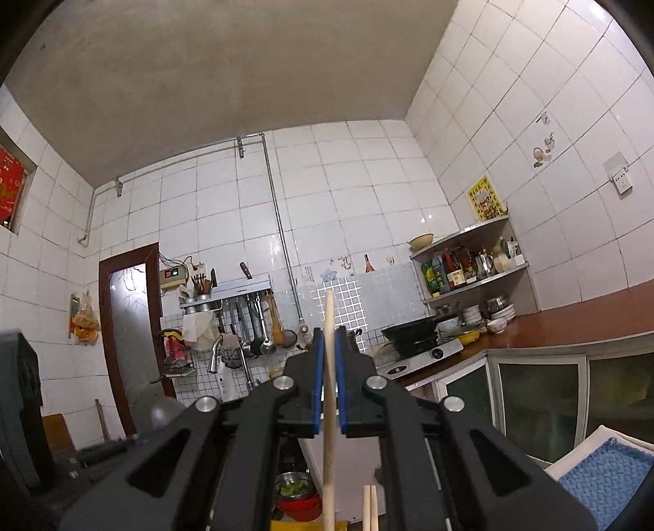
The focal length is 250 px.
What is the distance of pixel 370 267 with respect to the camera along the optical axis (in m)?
1.637

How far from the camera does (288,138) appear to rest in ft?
6.128

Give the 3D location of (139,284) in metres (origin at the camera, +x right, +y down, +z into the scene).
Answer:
(-1.351, 0.117, 1.448)

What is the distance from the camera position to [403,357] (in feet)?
3.486

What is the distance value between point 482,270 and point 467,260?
0.213 metres

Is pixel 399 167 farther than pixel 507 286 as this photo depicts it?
Yes

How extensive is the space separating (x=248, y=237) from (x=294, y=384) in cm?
162.2

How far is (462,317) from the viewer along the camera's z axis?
4.888 ft

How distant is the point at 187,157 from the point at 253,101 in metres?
0.731

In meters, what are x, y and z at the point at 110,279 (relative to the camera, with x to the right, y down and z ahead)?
(-1.696, 0.089, 1.431)

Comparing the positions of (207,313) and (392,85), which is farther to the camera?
(392,85)

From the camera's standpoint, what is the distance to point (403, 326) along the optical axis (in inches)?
45.40

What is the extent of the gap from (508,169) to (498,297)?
81.8 centimetres

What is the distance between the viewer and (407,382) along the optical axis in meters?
0.915

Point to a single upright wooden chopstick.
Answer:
[329, 409]

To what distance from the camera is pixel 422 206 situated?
5.984 feet

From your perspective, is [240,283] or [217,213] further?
[217,213]

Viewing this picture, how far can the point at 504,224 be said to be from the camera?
1.301 meters
